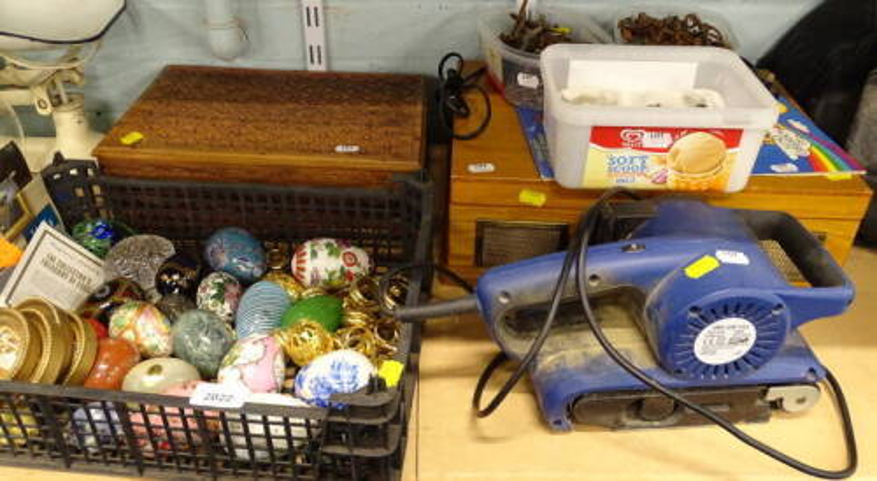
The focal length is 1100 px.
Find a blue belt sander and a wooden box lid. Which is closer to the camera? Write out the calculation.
Blue belt sander: pixel (669, 316), depth ≈ 93.6 cm
Wooden box lid: pixel (267, 125), depth ≈ 119.6 cm
Compare the depths: 93.6 < 119.6
Closer to the camera: blue belt sander
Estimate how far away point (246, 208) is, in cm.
115.9
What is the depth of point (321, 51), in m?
1.337
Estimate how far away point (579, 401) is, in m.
0.988
